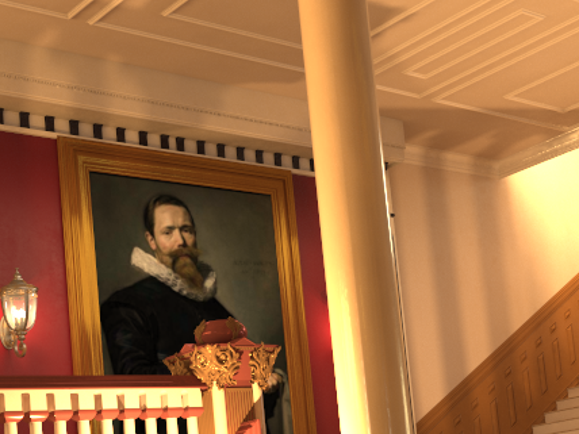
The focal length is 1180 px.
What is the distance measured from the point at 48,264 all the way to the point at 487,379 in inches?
221

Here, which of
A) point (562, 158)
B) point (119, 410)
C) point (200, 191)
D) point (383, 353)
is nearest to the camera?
point (383, 353)

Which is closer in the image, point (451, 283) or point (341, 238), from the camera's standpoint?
point (341, 238)

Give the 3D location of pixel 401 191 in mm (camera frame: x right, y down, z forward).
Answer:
(1271, -289, 13429)

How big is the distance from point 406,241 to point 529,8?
3.65 m

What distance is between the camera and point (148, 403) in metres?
6.28

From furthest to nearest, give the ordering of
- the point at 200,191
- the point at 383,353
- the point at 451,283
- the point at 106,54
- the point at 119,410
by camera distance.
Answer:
1. the point at 451,283
2. the point at 200,191
3. the point at 106,54
4. the point at 119,410
5. the point at 383,353

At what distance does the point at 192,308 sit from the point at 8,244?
5.86ft

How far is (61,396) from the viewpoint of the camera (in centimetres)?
599

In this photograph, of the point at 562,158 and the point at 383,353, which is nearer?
the point at 383,353

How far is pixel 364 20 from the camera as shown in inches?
240

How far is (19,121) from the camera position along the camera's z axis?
1050cm

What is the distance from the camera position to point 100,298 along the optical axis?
10.4 meters

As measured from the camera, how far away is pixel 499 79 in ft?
39.0

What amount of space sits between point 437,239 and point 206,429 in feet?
24.4

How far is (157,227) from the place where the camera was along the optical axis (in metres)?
11.0

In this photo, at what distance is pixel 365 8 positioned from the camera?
6.14 metres

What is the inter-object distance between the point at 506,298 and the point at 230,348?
26.7 ft

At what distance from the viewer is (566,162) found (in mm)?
15481

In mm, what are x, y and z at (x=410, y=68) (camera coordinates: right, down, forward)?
(1147, -1401, 11404)

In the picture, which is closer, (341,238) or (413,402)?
(341,238)

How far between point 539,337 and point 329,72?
9.03 m

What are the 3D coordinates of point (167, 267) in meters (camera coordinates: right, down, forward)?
(-1.09, 0.47, 10.92)
